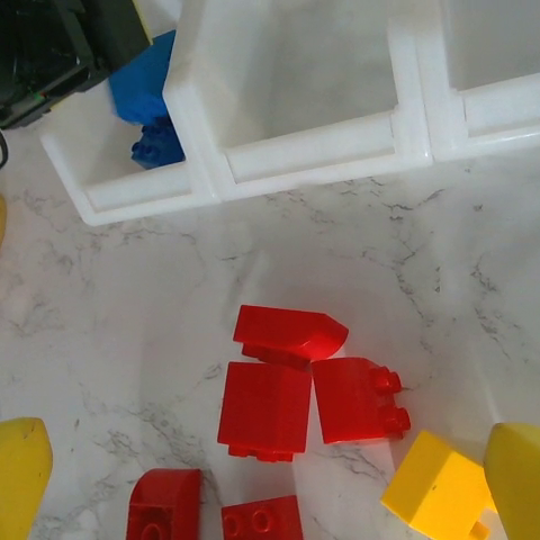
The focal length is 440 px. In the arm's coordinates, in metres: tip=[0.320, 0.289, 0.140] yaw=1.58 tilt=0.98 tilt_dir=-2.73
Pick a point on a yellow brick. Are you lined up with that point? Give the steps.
Yellow brick: pixel (439, 494)
Going straight down, the gripper lands at: (392, 460)
Gap right in the image ≈ 0.015 m
Gap up in the image ≈ -0.011 m
Image right, in the arm's axes = (cos(yaw), sin(yaw)) = (cos(1.58), sin(1.58)) = (-0.009, 1.000)
Image up, in the arm's axes = (-sin(yaw), cos(yaw)) = (-1.000, -0.009)
Move = gap right × image right + gap up × image up = 0.015 × (-0.009, 1.000) + (-0.011) × (-1.000, -0.009) = (0.011, 0.015) m
New position = tip + move = (0.320, 0.289) + (0.011, 0.015) = (0.331, 0.304) m
Distance to move = √(0.011² + 0.015²) = 0.019 m
Lined up (within 0.02 m)? 0.019 < 0.02, so yes
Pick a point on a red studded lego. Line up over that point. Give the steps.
Red studded lego: pixel (263, 520)
Going straight down, the gripper lands at: (392, 460)
Gap right in the image ≈ -0.063 m
Gap up in the image ≈ -0.023 m
Image right, in the arm's axes = (cos(yaw), sin(yaw)) = (cos(1.58), sin(1.58)) = (-0.009, 1.000)
Image up, in the arm's axes = (-sin(yaw), cos(yaw)) = (-1.000, -0.009)
Move = gap right × image right + gap up × image up = -0.063 × (-0.009, 1.000) + (-0.023) × (-1.000, -0.009) = (0.024, -0.063) m
New position = tip + move = (0.320, 0.289) + (0.024, -0.063) = (0.344, 0.226) m
Distance to move = √(0.024² + (-0.063)²) = 0.067 m
Already lined up (within 0.02 m)? 0.067 ≥ 0.02, so no
